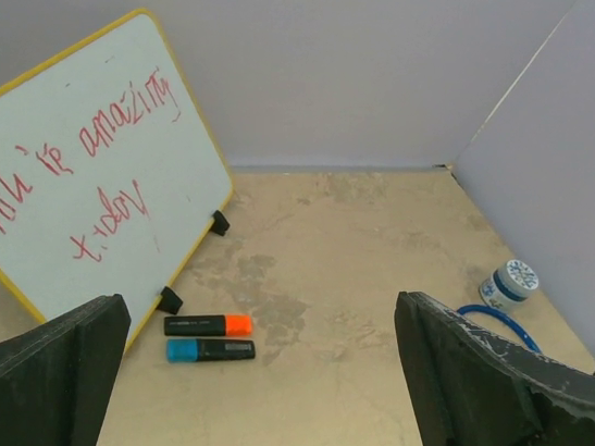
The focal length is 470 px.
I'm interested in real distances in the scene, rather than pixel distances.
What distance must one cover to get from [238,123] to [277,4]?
0.196m

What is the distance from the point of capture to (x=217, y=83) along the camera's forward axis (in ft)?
2.237

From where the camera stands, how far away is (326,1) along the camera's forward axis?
2.132 feet

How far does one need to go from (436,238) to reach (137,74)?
1.910 ft

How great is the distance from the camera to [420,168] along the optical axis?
3.382ft

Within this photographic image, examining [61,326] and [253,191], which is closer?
[61,326]

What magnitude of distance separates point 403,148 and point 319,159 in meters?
0.195

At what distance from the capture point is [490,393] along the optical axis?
3.42 inches

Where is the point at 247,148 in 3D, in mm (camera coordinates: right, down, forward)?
(-86, -127, 800)

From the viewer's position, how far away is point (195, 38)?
0.618 metres

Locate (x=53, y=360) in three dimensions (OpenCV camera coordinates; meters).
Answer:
(-0.053, 0.030, 0.100)

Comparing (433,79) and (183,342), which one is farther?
(433,79)

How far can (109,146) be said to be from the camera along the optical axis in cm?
49.6

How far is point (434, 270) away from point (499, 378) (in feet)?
2.440

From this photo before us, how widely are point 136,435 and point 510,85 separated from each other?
90.5 centimetres

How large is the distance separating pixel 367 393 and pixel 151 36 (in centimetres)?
51.8

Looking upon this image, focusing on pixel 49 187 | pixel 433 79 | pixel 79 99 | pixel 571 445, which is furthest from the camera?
pixel 433 79

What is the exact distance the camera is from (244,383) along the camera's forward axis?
54.6cm

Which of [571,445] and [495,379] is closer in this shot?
[571,445]

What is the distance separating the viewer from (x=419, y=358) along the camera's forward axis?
0.132 meters

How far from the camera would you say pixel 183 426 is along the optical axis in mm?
490

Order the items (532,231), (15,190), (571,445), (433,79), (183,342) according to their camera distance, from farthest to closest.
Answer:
1. (532,231)
2. (433,79)
3. (183,342)
4. (15,190)
5. (571,445)

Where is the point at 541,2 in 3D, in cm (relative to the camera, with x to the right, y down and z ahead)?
(41.6, -37.6, 80.1)
